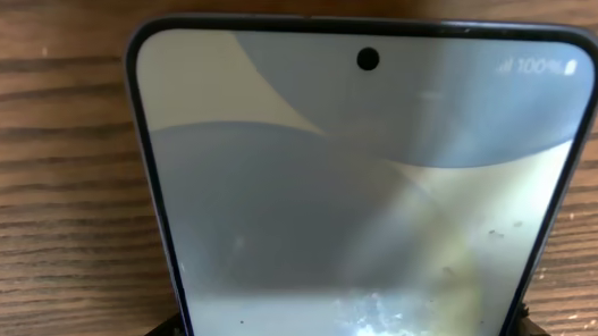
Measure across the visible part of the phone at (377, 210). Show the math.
Actual size ≈ 7.7 cm
Opposite edges: (156, 210), (557, 210)
Size in the image = 557 - 156 = 401 px
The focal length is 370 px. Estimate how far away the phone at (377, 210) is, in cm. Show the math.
Distance from the camera = focal length · actual size / size in the image = 370 · 7.7 / 401 = 7.1 cm
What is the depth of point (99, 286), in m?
0.089
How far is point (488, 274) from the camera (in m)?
0.077
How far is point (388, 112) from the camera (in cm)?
6.0
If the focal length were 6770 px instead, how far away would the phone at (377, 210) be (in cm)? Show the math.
Distance from the camera = focal length · actual size / size in the image = 6770 · 7.7 / 401 = 130.0 cm
